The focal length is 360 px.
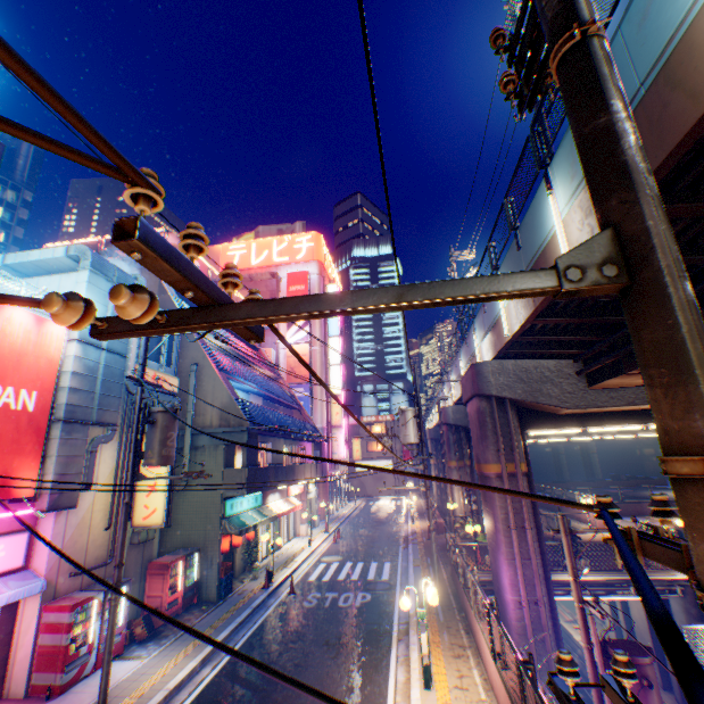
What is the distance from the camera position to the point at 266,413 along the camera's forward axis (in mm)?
22100

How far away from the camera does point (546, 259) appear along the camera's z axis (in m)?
9.19

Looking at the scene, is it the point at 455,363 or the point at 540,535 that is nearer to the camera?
the point at 540,535

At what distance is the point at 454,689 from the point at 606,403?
36.4ft

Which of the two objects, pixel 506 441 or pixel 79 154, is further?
pixel 506 441

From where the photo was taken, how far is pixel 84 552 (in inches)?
452

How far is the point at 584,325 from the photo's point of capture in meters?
12.3

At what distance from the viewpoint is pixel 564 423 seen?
1563 centimetres

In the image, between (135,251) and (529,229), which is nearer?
(135,251)

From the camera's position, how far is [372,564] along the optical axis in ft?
67.6

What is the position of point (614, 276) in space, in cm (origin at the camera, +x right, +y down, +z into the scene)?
(96, -28, 134)

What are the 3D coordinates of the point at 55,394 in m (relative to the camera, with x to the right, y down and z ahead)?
(-8.81, 1.24, 10.73)

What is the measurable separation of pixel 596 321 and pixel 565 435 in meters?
20.8

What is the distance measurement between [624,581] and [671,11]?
67.4 feet

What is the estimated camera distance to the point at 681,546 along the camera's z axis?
1444 mm

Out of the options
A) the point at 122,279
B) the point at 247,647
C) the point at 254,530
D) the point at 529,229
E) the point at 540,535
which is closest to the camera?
the point at 529,229

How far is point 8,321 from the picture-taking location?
9.56 metres

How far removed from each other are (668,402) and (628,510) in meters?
37.8

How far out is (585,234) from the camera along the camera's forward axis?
7294 mm

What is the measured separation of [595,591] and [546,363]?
40.7ft

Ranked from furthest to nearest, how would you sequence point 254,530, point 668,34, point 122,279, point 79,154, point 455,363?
point 455,363, point 254,530, point 122,279, point 668,34, point 79,154

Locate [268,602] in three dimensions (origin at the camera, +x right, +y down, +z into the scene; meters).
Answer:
(-3.59, 10.78, 15.71)

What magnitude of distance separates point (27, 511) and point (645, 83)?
16.7 m
